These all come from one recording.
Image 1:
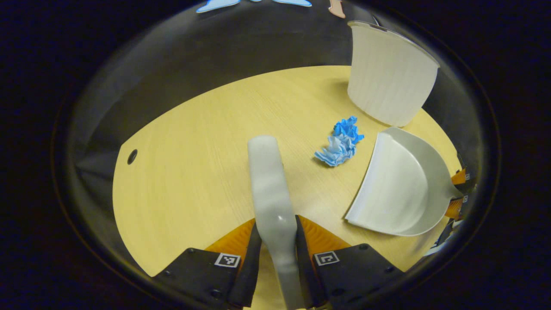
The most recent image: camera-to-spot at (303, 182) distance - 175 millimeters
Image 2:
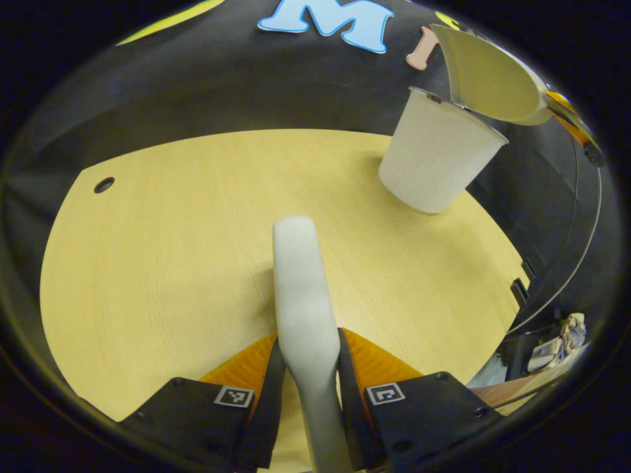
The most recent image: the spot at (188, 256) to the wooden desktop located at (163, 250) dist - 48 millimeters
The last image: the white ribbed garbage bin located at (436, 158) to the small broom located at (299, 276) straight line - 375 millimeters
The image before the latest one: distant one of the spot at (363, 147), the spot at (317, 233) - the spot at (363, 147)
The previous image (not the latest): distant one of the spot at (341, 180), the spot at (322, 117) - the spot at (322, 117)
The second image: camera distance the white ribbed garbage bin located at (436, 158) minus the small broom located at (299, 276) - 198 millimeters
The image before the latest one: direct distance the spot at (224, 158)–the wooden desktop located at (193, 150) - 68 millimeters
